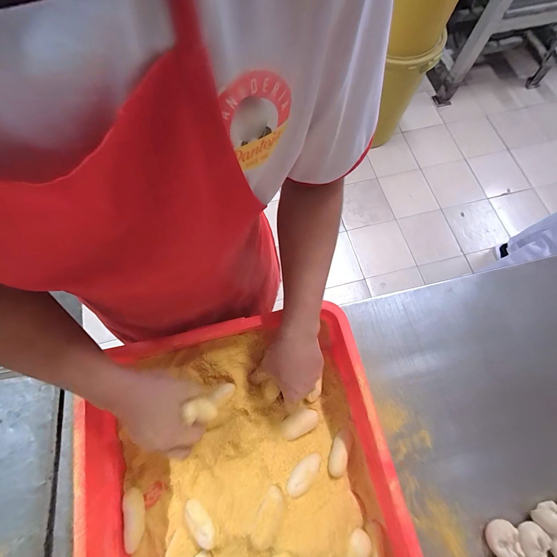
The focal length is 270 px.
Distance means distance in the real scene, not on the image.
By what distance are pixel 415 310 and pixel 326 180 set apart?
14.92 inches

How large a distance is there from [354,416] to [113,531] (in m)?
0.39

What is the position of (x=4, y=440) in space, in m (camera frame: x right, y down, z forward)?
(-0.425, 0.251, 0.418)

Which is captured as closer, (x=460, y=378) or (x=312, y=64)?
(x=312, y=64)

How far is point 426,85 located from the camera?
82.28 inches

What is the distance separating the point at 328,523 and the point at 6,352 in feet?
1.48

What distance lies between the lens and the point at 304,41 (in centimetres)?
17.4

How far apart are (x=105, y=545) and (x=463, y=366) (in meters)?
0.64

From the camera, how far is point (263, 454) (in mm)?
419

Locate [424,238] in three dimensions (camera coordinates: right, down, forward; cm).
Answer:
(85.7, -23.7, 158.6)

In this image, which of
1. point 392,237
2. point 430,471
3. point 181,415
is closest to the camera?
point 181,415

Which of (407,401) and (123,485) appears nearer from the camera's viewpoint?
(123,485)

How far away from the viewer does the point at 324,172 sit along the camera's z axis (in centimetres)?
29.8

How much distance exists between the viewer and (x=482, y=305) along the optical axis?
21.81 inches

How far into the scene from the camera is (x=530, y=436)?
1.554 ft

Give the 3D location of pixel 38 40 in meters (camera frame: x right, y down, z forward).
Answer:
(-0.106, -0.106, 0.120)

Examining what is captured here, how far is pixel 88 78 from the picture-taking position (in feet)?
0.43

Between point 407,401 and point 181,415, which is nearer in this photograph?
point 181,415

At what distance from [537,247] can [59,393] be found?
150.6cm

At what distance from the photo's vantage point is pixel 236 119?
0.18m

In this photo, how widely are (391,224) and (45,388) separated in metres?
1.67

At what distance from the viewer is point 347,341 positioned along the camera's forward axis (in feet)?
1.39

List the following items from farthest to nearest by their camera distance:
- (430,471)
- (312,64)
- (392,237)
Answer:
(392,237) → (430,471) → (312,64)
